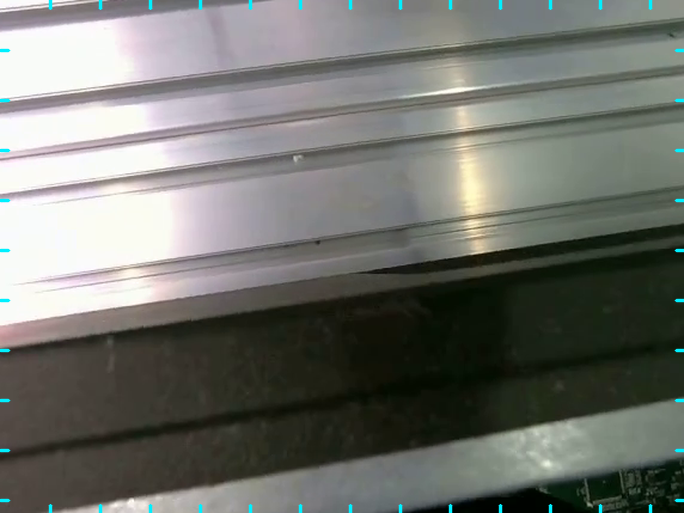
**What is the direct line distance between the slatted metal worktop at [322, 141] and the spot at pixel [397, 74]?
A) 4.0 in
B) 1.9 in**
B)

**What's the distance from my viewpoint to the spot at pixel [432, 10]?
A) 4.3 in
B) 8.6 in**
B)

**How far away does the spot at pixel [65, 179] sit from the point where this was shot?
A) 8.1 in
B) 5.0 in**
A)

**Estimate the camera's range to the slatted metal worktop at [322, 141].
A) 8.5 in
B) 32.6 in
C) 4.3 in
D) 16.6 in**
A)

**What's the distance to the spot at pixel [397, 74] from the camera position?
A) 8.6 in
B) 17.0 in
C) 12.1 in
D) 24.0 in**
A)

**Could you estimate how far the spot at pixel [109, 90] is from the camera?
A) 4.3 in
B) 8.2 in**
B)

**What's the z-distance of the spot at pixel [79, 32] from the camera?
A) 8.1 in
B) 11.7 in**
A)

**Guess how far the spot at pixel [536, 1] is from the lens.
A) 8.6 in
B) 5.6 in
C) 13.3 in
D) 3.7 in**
A)

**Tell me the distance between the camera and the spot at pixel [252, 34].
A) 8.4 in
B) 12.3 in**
A)

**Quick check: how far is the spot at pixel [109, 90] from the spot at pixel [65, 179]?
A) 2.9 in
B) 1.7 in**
B)

